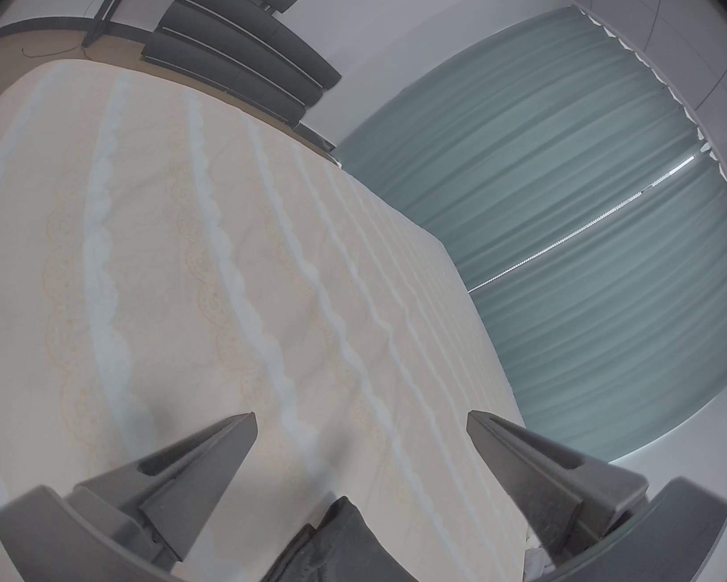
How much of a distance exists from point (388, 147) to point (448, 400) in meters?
1.988

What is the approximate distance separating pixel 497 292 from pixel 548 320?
14.83 inches

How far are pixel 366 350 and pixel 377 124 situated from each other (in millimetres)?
2217

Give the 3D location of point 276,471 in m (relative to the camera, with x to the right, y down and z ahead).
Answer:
(-0.046, 0.093, 0.095)

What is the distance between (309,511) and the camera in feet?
0.307

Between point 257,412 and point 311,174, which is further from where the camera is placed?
point 311,174

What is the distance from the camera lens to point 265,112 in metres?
1.381

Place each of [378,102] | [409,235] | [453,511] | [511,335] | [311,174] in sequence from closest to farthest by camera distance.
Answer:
[453,511]
[311,174]
[409,235]
[511,335]
[378,102]

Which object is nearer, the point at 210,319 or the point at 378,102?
the point at 210,319

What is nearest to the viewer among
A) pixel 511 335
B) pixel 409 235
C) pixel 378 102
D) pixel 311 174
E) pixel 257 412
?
pixel 257 412

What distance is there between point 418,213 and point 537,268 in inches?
34.94

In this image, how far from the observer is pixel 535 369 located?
1228mm

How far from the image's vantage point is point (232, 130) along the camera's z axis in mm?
203

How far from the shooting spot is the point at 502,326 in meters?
1.347

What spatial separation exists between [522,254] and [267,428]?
160.2 cm

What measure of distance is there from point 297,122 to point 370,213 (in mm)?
1788

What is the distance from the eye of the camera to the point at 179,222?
120mm

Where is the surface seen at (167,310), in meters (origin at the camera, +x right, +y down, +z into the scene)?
(-0.098, 0.008, 0.093)

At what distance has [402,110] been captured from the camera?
1.675 meters

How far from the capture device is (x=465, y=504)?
208 millimetres

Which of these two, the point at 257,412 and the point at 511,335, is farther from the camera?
the point at 511,335

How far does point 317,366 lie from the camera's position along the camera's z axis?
6.14 inches

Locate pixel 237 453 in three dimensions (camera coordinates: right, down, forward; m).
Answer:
(-0.052, 0.066, 0.073)
